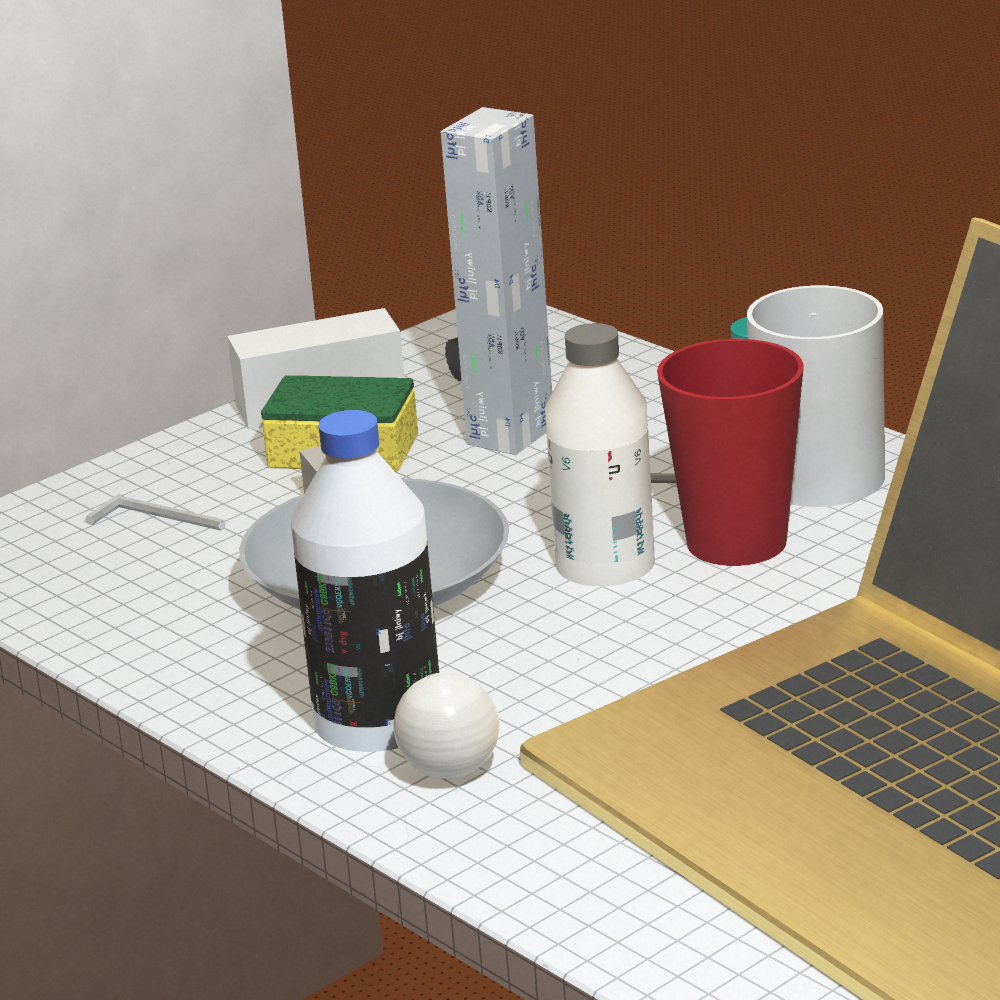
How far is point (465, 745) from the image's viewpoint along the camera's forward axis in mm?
1470

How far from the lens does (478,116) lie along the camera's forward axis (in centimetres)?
177.6

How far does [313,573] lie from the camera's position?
149.0 centimetres

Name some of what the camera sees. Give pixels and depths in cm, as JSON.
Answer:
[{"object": "ball", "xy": [446, 725], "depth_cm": 146.6}, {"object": "bottle", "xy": [599, 464], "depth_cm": 163.7}]

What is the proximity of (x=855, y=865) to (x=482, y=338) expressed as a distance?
0.538 metres

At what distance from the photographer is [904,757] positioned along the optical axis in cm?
146.2

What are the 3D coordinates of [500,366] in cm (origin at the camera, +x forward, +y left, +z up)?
(181.0, 0.0, 8.3)

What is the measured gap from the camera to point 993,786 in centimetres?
143.3

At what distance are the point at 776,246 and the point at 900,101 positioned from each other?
605 mm

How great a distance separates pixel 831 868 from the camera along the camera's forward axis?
4.531 feet

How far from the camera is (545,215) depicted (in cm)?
413.9

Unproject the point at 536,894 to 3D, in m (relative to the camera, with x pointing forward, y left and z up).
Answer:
(1.400, -0.018, -0.190)

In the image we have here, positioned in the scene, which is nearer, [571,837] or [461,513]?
[571,837]

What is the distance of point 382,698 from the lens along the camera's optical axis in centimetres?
151.4

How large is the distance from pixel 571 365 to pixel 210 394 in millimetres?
664

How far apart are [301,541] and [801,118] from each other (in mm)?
3051

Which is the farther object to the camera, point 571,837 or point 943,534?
point 943,534

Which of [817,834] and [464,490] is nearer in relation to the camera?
[817,834]
